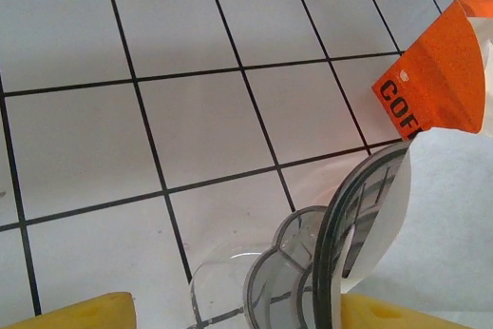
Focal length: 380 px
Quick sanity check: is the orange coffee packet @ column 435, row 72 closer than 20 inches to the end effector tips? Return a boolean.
True
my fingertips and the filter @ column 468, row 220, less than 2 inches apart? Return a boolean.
False
